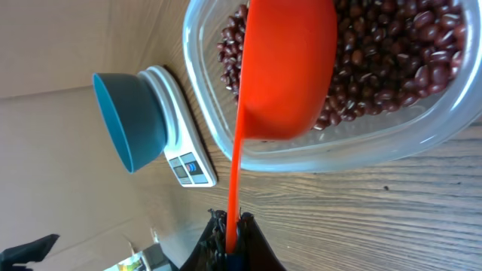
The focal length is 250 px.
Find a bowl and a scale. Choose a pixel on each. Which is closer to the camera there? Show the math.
Bowl: at (132, 117), depth: about 33.0 cm
Scale: at (184, 153), depth: about 40.1 cm
Depths: 33.0 < 40.1
Closer to the camera: bowl
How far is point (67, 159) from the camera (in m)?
0.967
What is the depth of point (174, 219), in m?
0.713
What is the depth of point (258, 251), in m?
0.063
